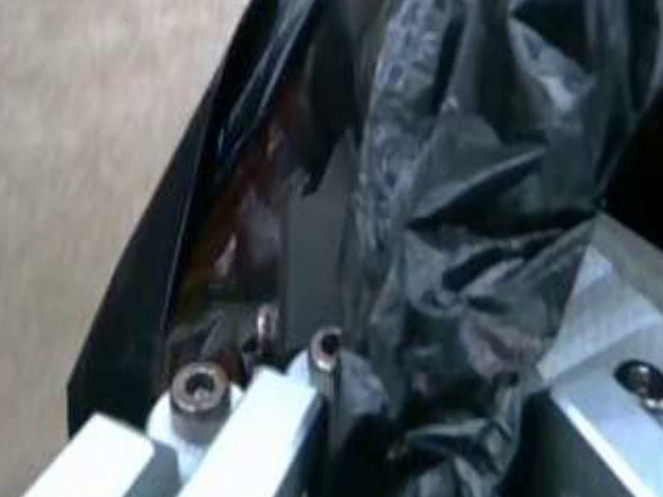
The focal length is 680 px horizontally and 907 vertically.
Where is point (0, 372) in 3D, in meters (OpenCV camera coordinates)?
(-0.231, 0.065, 0.469)

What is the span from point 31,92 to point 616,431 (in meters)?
0.577

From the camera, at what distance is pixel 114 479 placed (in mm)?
85

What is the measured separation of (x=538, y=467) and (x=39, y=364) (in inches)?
17.69

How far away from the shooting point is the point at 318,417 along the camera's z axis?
9.5 centimetres

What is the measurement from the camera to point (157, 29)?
64.3 cm

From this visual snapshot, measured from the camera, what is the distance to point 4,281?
497mm

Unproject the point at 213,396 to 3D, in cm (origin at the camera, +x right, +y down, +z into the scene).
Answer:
(-1.7, 1.6, 10.0)

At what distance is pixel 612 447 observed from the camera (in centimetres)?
8.9

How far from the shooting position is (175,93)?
0.617 m

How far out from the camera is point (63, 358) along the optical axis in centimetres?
48.7

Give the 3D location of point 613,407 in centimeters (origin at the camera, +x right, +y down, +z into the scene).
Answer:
(3.8, 1.6, 9.4)

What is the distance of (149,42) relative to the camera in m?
0.633

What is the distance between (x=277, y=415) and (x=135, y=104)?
546 mm

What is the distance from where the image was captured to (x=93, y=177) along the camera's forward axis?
55.5cm
